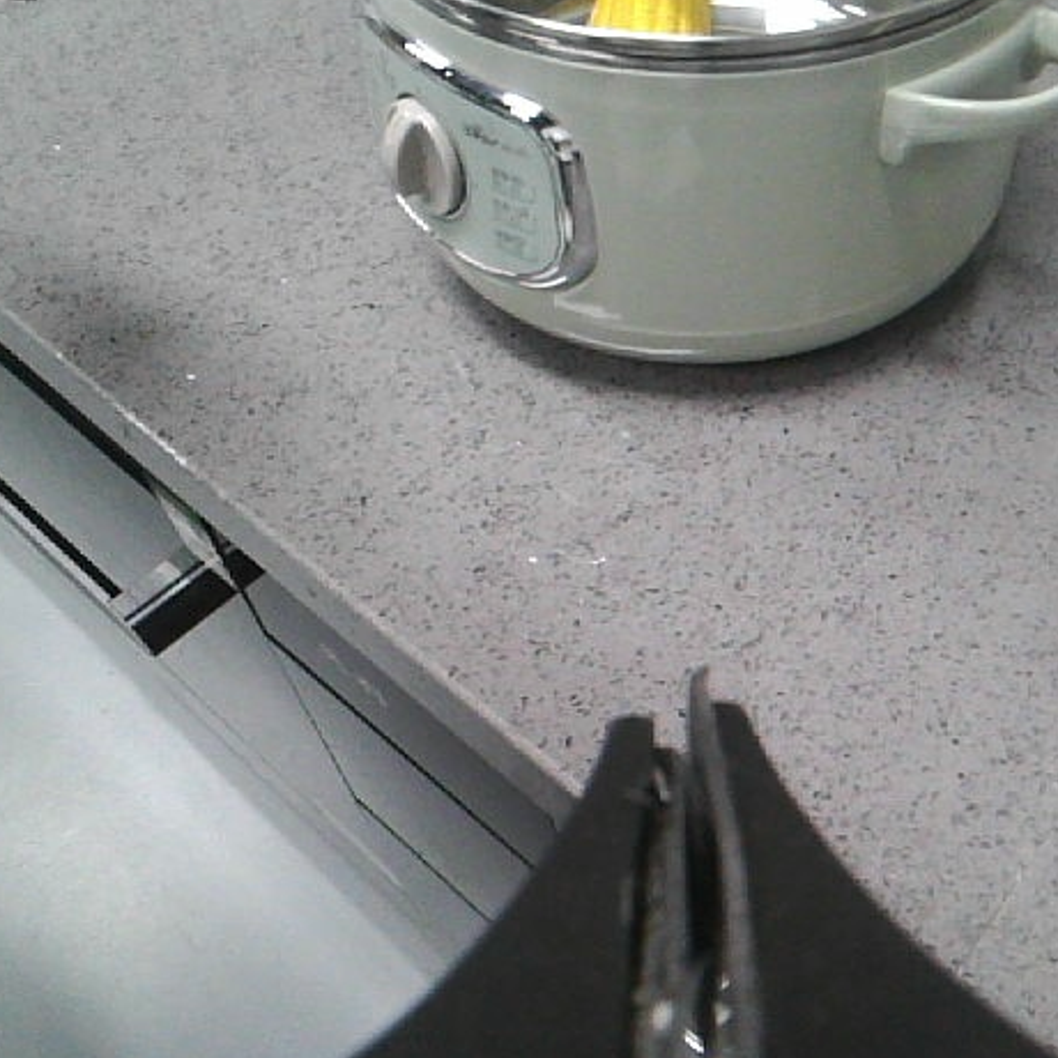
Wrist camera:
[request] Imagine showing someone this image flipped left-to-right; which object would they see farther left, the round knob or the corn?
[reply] the corn
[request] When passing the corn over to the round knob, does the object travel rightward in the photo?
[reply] no
